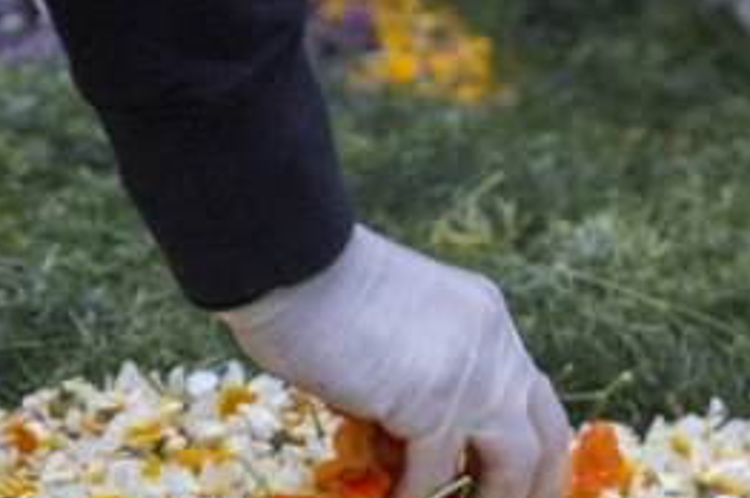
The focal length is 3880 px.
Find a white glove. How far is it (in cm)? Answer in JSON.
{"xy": [422, 376], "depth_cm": 140.5}
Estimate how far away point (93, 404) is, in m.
1.559
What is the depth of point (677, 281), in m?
1.717
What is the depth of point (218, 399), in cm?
156.0
